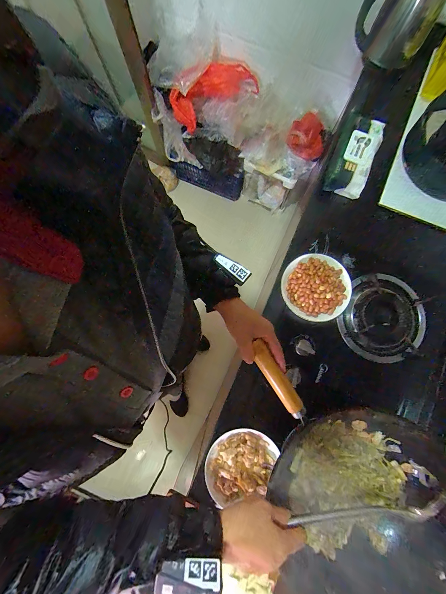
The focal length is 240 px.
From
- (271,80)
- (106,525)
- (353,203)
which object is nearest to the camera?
(106,525)

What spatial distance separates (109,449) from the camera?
23.1 cm

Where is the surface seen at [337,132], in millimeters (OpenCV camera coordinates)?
(481, -686, 1010)

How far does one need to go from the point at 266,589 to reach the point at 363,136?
1.11 m

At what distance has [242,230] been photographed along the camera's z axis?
173.0 centimetres

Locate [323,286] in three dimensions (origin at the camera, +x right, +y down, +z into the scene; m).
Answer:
(0.249, -0.026, 0.591)

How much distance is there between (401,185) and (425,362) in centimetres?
55.9

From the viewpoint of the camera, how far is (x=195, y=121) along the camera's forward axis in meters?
1.11

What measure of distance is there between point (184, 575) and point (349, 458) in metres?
0.39

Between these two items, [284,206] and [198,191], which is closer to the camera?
[284,206]

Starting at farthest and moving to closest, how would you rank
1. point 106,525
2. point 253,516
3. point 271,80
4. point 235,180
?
point 235,180 > point 271,80 > point 253,516 > point 106,525

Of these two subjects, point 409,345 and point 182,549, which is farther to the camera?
point 409,345

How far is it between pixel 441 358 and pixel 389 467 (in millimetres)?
282

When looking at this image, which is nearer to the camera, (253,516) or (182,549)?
(182,549)

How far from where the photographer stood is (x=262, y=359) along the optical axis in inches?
16.85

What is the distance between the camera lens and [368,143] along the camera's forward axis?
669 mm

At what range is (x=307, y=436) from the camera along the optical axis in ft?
1.63

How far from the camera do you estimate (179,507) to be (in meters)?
0.31

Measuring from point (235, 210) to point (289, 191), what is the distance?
44.7 centimetres

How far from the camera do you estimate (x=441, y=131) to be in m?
0.64

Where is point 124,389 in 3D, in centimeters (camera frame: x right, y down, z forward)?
(-9.6, 9.0, 23.4)

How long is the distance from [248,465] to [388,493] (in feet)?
0.93

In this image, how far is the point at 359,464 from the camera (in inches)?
19.23
